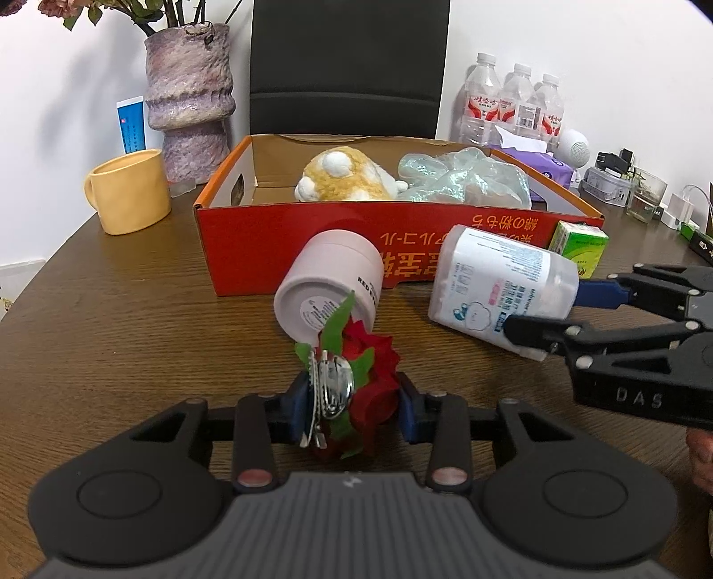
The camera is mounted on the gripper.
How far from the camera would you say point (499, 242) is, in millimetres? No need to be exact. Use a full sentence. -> The z-distance from the camera to point (499, 242) is 180 millimetres.
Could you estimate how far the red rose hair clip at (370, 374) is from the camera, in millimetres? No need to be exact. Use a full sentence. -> The distance from the camera to the red rose hair clip at (370, 374) is 126 millimetres.
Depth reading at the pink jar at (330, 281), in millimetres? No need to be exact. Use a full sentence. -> The distance between the lens and the pink jar at (330, 281) is 161 millimetres.
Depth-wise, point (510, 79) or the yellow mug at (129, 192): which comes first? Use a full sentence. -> Between point (510, 79) and the yellow mug at (129, 192), the lens is nearest to the yellow mug at (129, 192).
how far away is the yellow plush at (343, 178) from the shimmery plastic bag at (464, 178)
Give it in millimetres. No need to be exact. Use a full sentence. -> The direct distance between the shimmery plastic bag at (464, 178) and the yellow plush at (343, 178) works out to 113 millimetres.
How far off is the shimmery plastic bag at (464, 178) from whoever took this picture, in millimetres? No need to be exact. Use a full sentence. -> The shimmery plastic bag at (464, 178) has a depth from the camera of 273 millimetres.
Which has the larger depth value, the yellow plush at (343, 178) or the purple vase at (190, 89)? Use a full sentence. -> Ranking the yellow plush at (343, 178) and the purple vase at (190, 89) by depth, the farther comes out as the purple vase.
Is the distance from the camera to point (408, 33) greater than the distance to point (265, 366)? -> Yes
